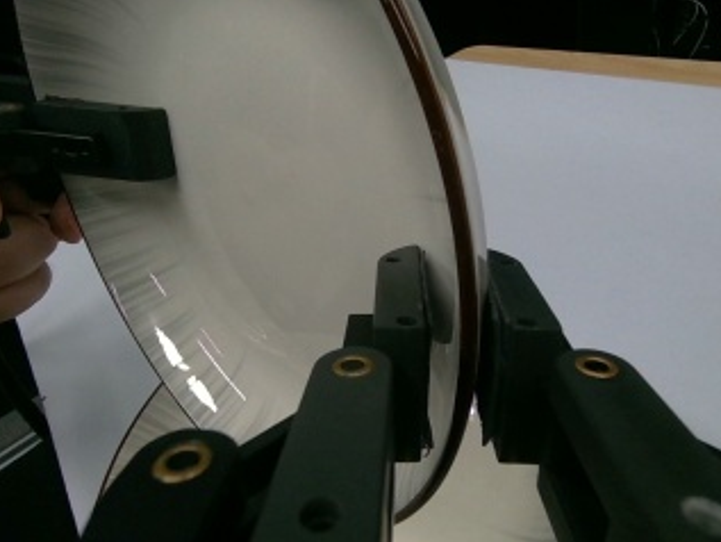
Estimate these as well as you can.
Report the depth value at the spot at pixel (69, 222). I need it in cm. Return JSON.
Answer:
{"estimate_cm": 22.0}
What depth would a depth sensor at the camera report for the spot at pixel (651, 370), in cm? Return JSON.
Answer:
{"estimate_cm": 19.9}
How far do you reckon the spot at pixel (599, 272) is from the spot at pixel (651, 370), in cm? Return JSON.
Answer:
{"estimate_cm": 6.6}
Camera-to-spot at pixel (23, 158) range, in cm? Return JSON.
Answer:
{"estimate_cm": 17.2}
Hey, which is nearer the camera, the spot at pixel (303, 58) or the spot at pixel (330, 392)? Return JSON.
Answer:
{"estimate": "spot at pixel (330, 392)"}
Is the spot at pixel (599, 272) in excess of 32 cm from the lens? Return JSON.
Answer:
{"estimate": false}
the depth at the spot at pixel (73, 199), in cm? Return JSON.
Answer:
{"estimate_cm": 19.9}
